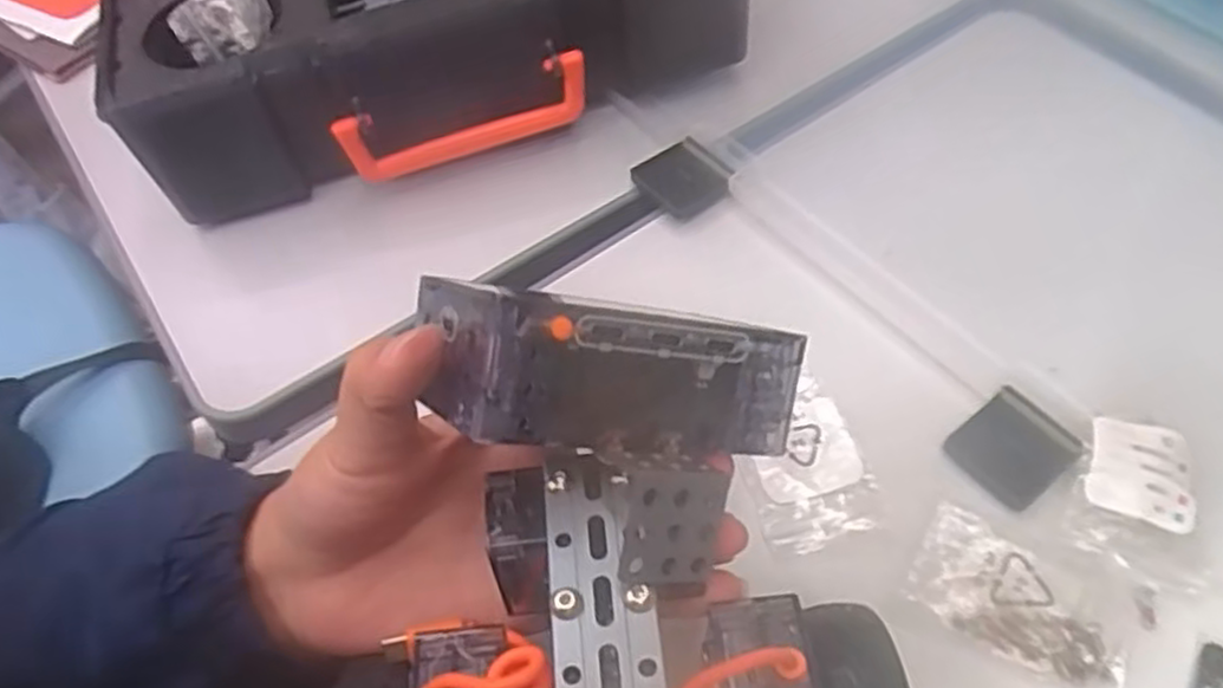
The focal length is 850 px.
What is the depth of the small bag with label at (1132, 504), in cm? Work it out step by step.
Opposite edges: (1154, 424), (1155, 590)
Real size ≈ 6.0 cm
Apparent size = √((1155 - 1154)² + (590 - 424)²) = 166 px
Distance from the camera = focal length · real size / apparent size = 850 · 6.0 / 166 = 30.7 cm
